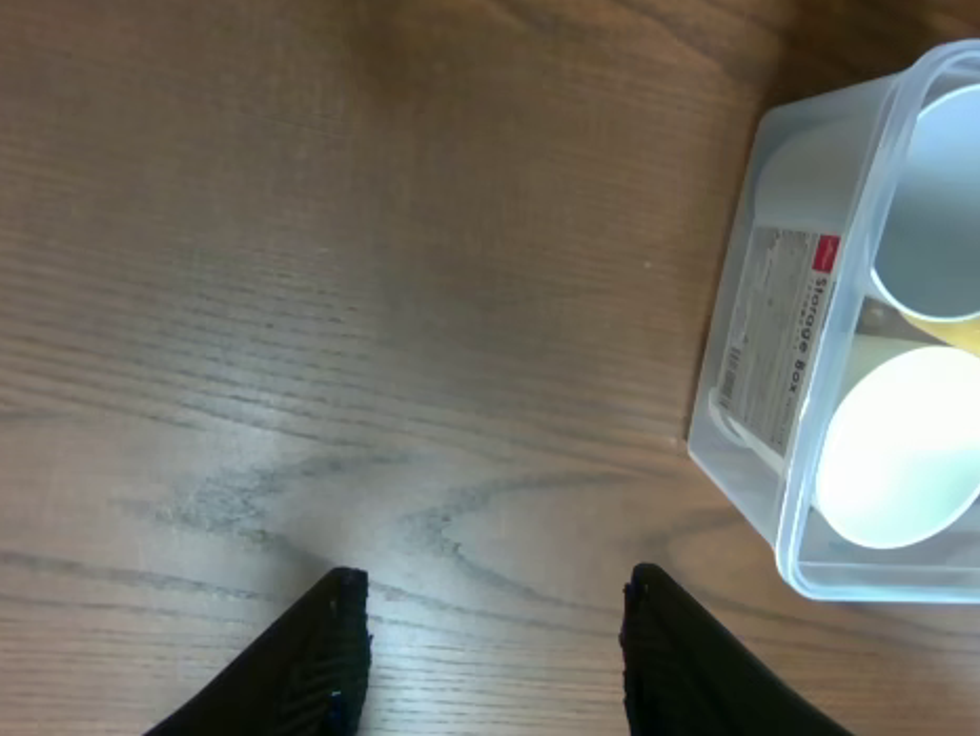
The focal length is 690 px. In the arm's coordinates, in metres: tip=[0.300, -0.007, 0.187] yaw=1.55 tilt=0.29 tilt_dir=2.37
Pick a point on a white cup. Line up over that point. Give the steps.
White cup: pixel (976, 211)
Going straight down, the gripper lands at: (385, 324)
Gap right in the image ≈ 0.210 m
Gap up in the image ≈ 0.050 m
Image right, in the arm's axes = (cos(yaw), sin(yaw)) = (cos(1.55), sin(1.55)) = (0.021, 1.000)
Image up, in the arm's axes = (-sin(yaw), cos(yaw)) = (-1.000, 0.021)
Move = gap right * image right + gap up * image up = 0.210 * (0.021, 1.000) + 0.050 * (-1.000, 0.021) = (-0.046, 0.211) m
Target = tip + move = (0.300, -0.007) + (-0.046, 0.211) = (0.254, 0.204) m
Distance to move = sqrt((-0.046)^2 + 0.211^2) = 0.216 m
Lined up before the move (within 0.02 m)? 0.216 >= 0.02, so no
